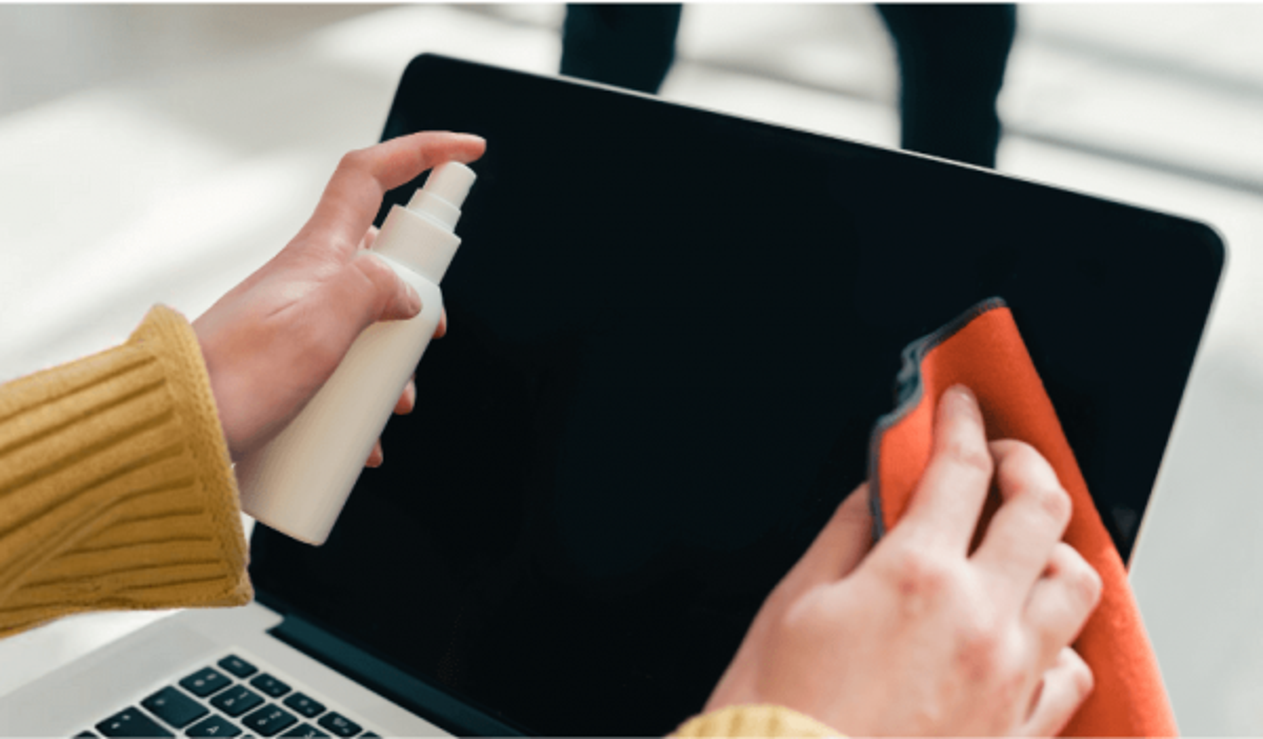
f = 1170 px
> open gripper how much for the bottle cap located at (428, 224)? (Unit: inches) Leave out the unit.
1.1
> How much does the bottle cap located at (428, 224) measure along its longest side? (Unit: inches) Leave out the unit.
1.7
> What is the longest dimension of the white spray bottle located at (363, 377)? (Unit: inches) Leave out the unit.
5.8
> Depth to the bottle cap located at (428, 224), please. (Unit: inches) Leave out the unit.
17.1
